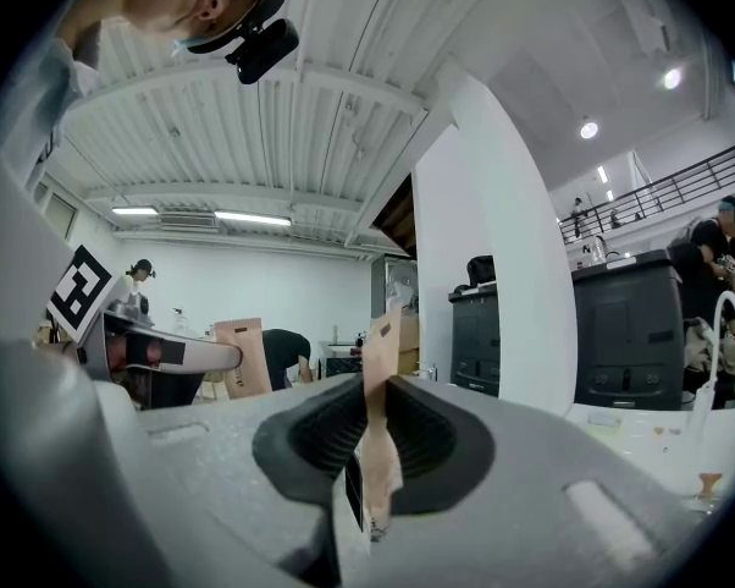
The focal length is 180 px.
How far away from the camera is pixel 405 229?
285.5 centimetres

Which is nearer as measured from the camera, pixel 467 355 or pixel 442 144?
pixel 467 355

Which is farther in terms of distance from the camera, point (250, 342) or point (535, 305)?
point (535, 305)

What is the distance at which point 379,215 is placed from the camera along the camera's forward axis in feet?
9.89

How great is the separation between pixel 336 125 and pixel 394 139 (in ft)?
2.06

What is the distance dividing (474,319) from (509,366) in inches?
21.97

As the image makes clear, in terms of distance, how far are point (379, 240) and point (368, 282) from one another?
108.6cm

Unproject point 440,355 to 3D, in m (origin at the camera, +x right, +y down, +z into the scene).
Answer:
(0.570, 0.489, 1.366)

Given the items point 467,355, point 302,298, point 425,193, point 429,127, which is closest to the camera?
point 467,355

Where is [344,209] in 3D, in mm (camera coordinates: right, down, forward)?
(-350, -1276, 2616)

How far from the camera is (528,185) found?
1.475 ft

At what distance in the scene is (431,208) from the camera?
62.15 inches

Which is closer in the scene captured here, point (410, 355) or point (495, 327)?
point (495, 327)

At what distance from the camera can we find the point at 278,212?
295.4cm

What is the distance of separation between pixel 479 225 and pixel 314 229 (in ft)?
10.01

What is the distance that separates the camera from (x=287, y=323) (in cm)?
363.4

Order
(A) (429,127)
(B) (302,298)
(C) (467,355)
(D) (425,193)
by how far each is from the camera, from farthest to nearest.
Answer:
(B) (302,298), (D) (425,193), (A) (429,127), (C) (467,355)

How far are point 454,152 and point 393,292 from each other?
7.013 ft

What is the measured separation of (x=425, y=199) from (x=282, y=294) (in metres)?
3.28

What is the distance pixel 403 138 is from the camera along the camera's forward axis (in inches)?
52.34

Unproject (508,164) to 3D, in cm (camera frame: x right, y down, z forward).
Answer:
(55.0, -49.9, 50.6)

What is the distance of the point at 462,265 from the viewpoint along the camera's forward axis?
5.177 ft

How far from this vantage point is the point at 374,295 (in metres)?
2.67
